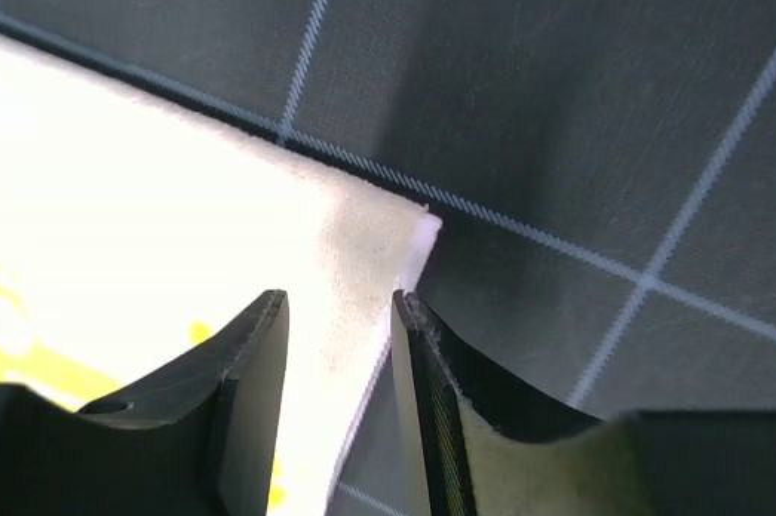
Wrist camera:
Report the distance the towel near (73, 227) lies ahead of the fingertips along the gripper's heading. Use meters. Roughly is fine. 0.05
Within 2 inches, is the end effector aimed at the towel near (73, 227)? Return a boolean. false
